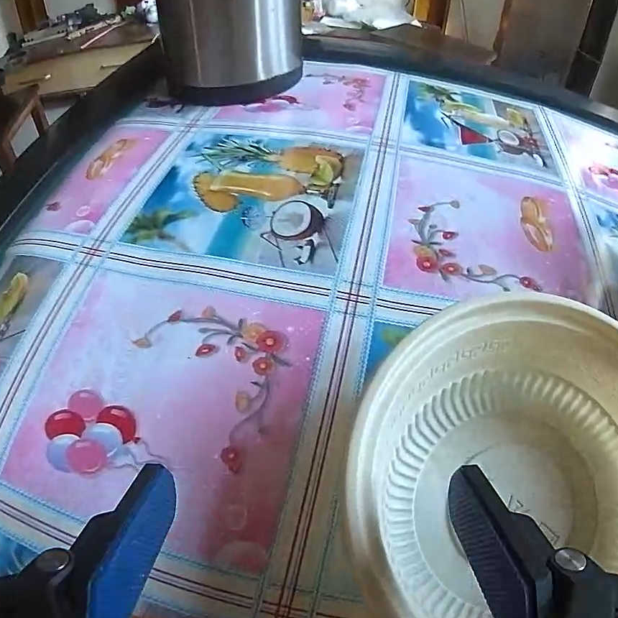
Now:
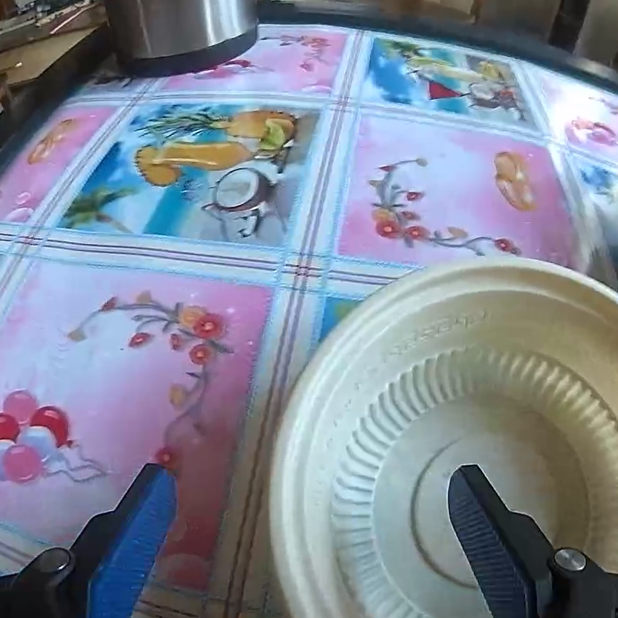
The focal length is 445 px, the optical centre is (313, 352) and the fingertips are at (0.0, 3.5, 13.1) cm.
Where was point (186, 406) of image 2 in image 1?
[250, 411]
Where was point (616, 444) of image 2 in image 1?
out of view
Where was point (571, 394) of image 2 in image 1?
[584, 412]
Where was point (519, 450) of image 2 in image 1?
[539, 460]
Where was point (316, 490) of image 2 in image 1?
[367, 487]
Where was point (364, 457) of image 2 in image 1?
[408, 460]
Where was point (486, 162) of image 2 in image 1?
[512, 205]
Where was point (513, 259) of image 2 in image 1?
[536, 295]
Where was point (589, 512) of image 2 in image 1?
[598, 517]
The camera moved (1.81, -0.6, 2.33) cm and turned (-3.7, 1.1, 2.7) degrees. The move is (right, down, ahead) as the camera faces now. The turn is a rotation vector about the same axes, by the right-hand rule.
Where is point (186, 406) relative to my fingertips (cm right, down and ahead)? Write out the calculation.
In image 1: (250, 411)
Lens distortion: small
Corrected for the turn = (250, 411) rotated by (3.7, -1.1, -2.7) degrees = (244, 385)
Shift in x = 244 - 186 = 58 px
Pixels from centre = 244 - 313 = -69 px
Depth = (focal length * move right - pixels from centre * move ahead) / shift = (445 * 1.81 - (-69) * 2.33) / 58 = (805.45 - (-160.77)) / 58 = 966.22 / 58 = 16.7 cm
Right of the camera ≈ -4.9 cm
Down from the camera ≈ 2.1 cm
From the fingertips = (right, down, depth) - fingertips = (-4.9, 2.1, 16.7) - (0.0, 3.5, 13.1) = (-4.9, -1.4, 3.6) cm
Would the fingertips close on that exact spot? no
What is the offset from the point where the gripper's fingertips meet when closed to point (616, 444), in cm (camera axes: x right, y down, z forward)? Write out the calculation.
In image 1: out of view, so can't triangulate
Estimated depth ≈ 13.4 cm
Right of the camera ≈ 11.2 cm
Down from the camera ≈ 3.4 cm
From the fingertips = (right, down, depth) - fingertips = (11.2, 3.4, 13.4) - (0.0, 3.5, 13.1) = (11.2, -0.1, 0.3) cm
Would the fingertips close on that exact spot? no
